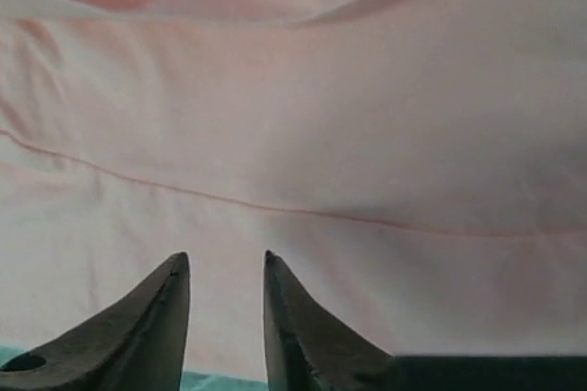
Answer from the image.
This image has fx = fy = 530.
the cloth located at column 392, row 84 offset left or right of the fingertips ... Right 50 millimeters
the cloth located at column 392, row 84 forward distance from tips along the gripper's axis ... 50 millimeters
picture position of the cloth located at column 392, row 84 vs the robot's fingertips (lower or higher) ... Higher
